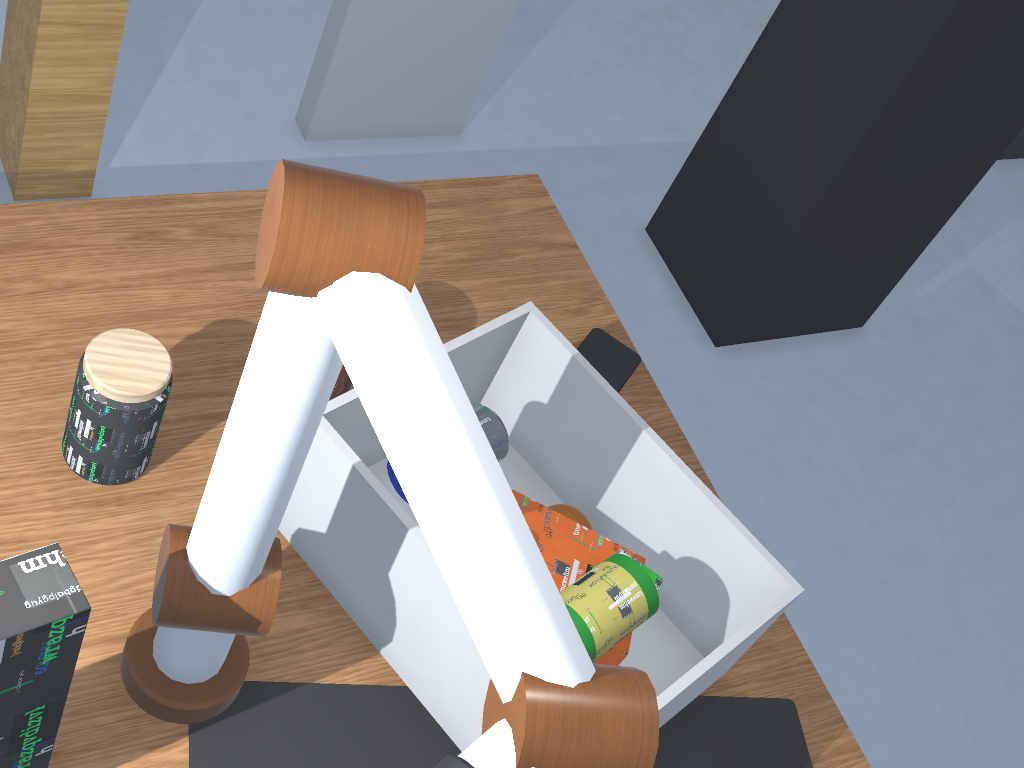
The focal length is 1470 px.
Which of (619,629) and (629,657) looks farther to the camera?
(629,657)

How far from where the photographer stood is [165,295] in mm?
1578

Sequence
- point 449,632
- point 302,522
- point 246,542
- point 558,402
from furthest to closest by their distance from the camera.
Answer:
point 558,402 → point 302,522 → point 449,632 → point 246,542

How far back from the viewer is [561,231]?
186.9cm

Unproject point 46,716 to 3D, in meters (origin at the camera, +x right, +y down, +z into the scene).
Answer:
(-0.349, 0.249, 1.102)

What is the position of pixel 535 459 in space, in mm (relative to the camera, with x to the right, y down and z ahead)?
(25, 82, 1591)

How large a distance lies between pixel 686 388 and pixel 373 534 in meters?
1.781

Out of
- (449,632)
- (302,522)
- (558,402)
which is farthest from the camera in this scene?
(558,402)

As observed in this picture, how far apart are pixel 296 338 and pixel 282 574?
51.0 centimetres

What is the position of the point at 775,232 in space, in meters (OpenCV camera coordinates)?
(0.526, -0.302, 2.932)

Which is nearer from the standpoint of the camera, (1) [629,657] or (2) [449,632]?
(2) [449,632]

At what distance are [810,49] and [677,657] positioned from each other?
1.619 m

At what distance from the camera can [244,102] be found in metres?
3.105

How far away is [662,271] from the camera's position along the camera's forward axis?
3.239 m

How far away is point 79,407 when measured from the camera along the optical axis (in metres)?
1.336

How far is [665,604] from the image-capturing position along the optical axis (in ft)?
5.028

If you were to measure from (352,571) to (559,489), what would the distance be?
0.966 ft

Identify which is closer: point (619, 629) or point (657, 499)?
point (619, 629)

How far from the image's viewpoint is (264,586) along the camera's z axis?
1.175 m

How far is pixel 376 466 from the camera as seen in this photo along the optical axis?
152.7cm

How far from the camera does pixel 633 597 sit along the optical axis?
1.333 meters

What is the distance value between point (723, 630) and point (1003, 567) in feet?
5.730

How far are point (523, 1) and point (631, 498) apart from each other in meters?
2.446
